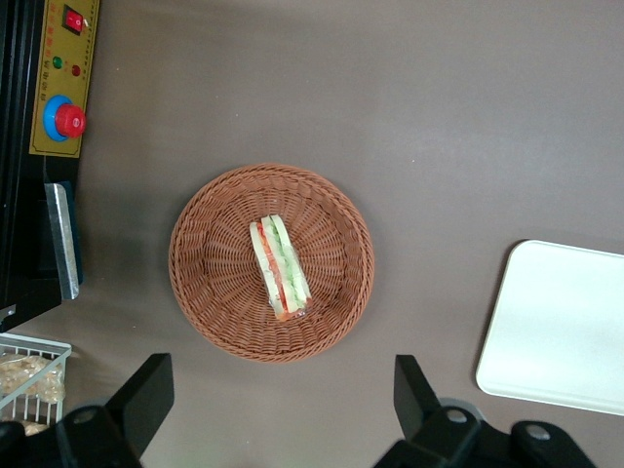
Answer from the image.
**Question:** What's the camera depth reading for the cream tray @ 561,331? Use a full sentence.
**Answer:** The estimated depth of the cream tray @ 561,331 from the camera is 60.5 centimetres.

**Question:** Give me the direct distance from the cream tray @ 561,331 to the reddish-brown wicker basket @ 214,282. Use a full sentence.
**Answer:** As the crow flies, the cream tray @ 561,331 to the reddish-brown wicker basket @ 214,282 is 55.9 centimetres.

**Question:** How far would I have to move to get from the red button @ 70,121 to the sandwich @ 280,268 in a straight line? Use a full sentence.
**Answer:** In the real scene, the red button @ 70,121 and the sandwich @ 280,268 are separated by 32.9 centimetres, point to point.

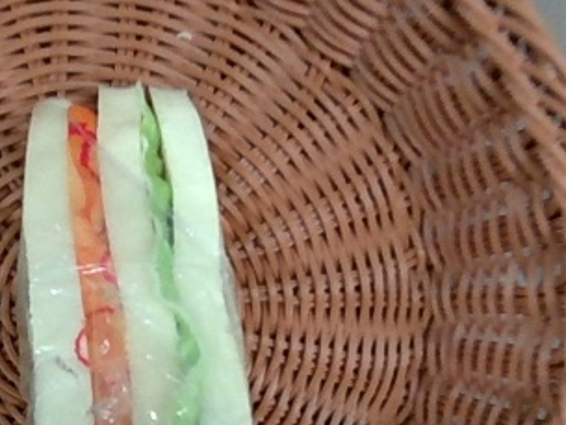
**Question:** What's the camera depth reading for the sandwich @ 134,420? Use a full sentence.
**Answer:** The estimated depth of the sandwich @ 134,420 from the camera is 14.3 centimetres.

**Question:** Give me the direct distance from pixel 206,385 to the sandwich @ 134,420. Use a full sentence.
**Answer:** As the crow flies, pixel 206,385 to the sandwich @ 134,420 is 1.8 centimetres.

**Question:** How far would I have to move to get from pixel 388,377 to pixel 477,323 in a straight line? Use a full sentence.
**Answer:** In the real scene, pixel 388,377 and pixel 477,323 are separated by 3.4 centimetres, point to point.

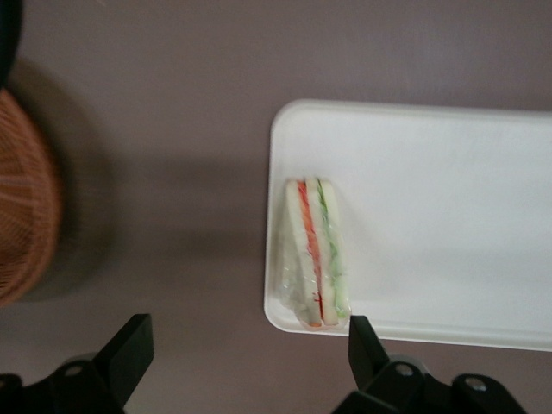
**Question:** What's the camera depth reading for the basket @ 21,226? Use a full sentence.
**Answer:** The estimated depth of the basket @ 21,226 from the camera is 37.9 centimetres.

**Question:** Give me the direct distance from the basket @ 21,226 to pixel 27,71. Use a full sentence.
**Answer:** As the crow flies, the basket @ 21,226 to pixel 27,71 is 16.9 centimetres.

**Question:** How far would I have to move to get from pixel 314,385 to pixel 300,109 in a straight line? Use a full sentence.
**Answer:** In the real scene, pixel 314,385 and pixel 300,109 are separated by 34.9 centimetres, point to point.

